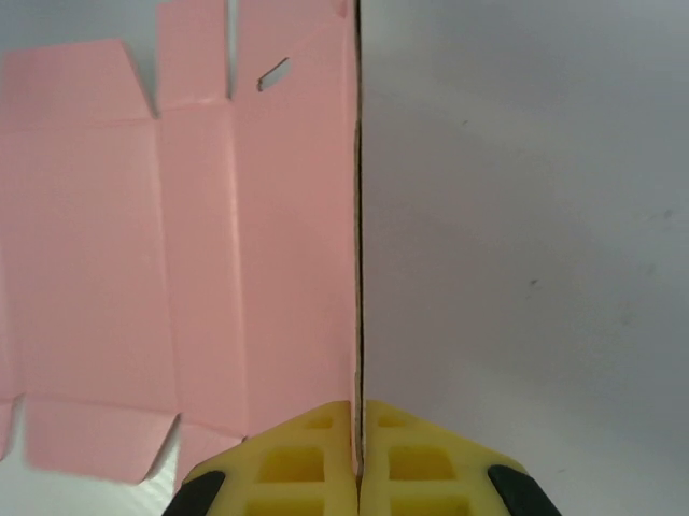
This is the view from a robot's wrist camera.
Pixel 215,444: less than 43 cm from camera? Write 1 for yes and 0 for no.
1
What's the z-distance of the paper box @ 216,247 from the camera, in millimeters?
214
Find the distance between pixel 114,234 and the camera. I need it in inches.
9.1
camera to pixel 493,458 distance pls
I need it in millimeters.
67
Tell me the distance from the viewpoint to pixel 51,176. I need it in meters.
0.244
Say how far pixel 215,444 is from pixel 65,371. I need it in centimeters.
9.5
